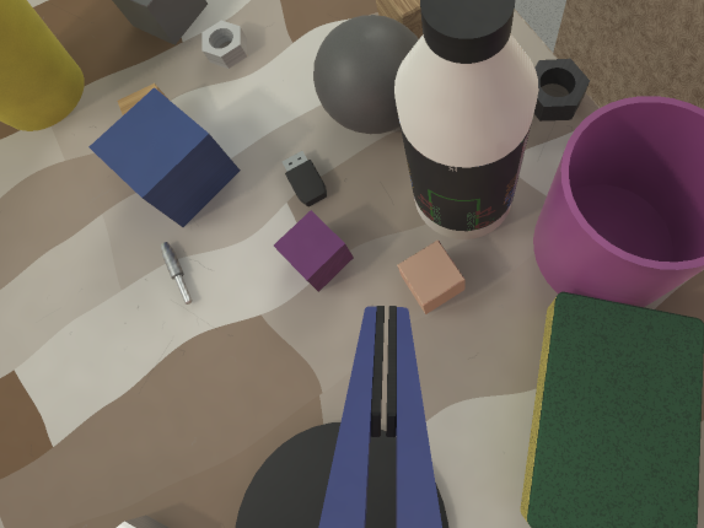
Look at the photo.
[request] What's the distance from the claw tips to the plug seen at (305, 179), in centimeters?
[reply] 19.6 centimeters
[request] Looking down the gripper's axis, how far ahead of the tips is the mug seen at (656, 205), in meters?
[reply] 0.156 meters
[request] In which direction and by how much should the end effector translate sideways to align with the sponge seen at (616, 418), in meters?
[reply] 0.097 meters right
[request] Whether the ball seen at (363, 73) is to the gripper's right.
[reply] Nope
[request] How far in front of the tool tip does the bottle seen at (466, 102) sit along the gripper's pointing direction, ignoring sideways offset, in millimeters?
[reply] 75 millimeters
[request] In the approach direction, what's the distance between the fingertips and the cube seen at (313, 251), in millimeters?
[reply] 137 millimeters
